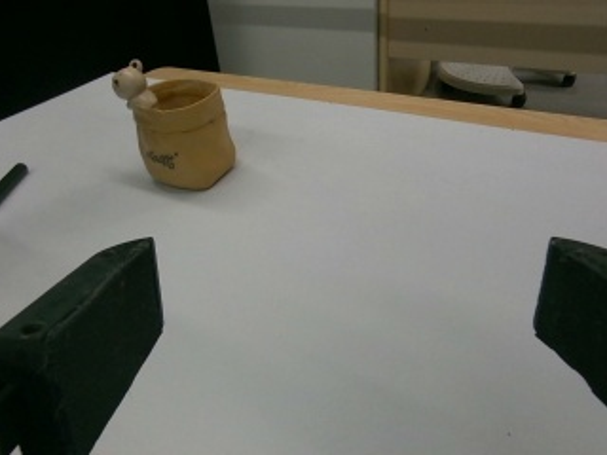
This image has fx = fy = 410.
1. I'm about to grab the tan holder cup located at [186, 146]. How wide is it, in meters?
~0.079 m
2. Estimate how far from the lens the tan holder cup located at [186, 146] is. Use meters.
~0.339 m
